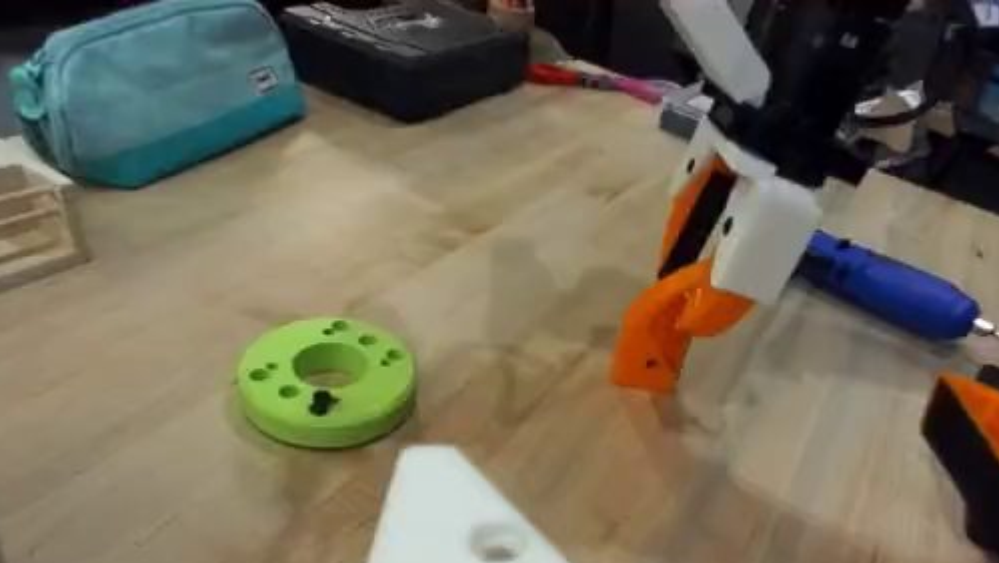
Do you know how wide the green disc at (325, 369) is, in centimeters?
8.6 centimeters
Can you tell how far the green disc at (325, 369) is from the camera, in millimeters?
403 millimeters
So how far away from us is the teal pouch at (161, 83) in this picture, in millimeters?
520 millimeters
